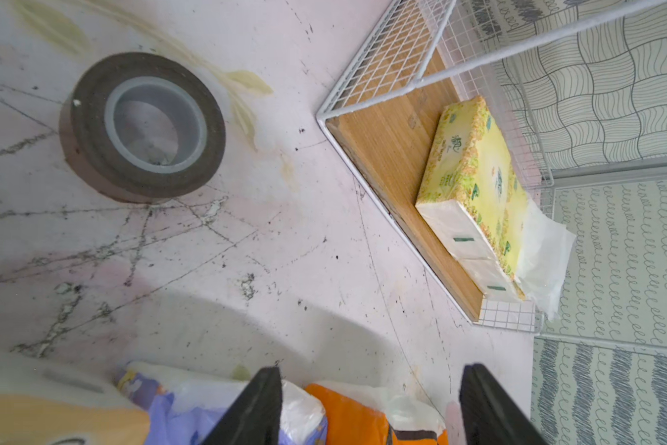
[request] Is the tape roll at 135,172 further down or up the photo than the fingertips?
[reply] up
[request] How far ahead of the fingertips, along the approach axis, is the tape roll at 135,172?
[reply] 5.9 cm
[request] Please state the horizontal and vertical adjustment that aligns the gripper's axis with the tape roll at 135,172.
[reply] left by 9.3 cm and up by 3.7 cm
